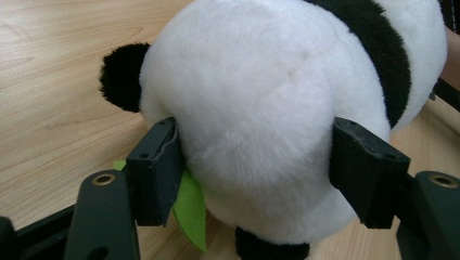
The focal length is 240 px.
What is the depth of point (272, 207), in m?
0.10
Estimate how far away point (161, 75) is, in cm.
10.5
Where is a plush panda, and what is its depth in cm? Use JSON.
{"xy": [254, 67], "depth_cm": 9.3}
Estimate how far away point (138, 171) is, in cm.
6.7
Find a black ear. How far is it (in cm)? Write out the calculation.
Position in the image: (120, 89)
Endpoints: (117, 105), (127, 46)
Span in pixels = √((127 − 117)² + (105 − 46)²) = 60 px
True span ≈ 3.3 cm
Distance from the camera = focal length × true span / span in pixels = 240 × 3.3 / 60 = 13.2 cm
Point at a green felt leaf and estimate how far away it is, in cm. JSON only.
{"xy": [189, 208], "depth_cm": 10.2}
